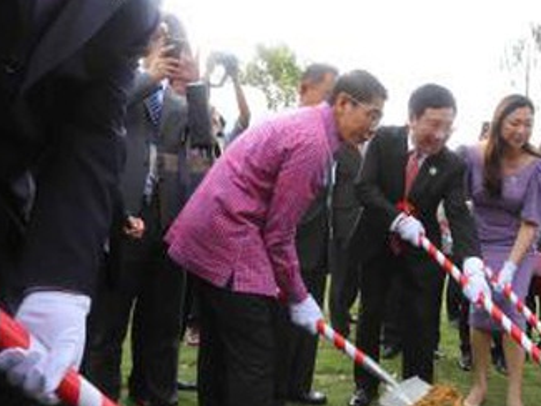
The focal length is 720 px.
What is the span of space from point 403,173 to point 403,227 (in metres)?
0.44

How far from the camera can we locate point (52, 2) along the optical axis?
1661 millimetres

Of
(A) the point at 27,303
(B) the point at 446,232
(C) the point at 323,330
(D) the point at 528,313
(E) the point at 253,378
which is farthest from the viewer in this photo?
(B) the point at 446,232

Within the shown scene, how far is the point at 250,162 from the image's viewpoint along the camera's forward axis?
115 inches

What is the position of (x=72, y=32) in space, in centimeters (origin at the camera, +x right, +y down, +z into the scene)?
(-41, -36, 161)

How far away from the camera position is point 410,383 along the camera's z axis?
3706 millimetres

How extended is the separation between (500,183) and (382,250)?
0.82 m

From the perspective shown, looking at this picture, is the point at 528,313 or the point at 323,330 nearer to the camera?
the point at 323,330

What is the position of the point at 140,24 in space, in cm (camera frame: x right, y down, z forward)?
(-30, -42, 180)

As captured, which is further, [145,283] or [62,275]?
[145,283]

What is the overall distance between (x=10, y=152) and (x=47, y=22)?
32cm

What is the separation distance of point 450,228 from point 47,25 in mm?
3270

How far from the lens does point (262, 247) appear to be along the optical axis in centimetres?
294

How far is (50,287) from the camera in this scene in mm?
1712

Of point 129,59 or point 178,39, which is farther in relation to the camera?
point 178,39

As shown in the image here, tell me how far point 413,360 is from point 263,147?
1.91 metres

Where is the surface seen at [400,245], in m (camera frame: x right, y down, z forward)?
(0.78, 0.26, 4.30)

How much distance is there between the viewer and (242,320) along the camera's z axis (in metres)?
2.85

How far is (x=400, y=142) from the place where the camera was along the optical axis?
433cm

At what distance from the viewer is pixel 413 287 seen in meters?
4.25

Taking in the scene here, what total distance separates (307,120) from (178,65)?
2.68 ft

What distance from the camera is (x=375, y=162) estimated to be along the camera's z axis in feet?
14.4

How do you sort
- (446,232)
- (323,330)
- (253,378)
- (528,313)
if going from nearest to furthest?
(253,378)
(323,330)
(528,313)
(446,232)
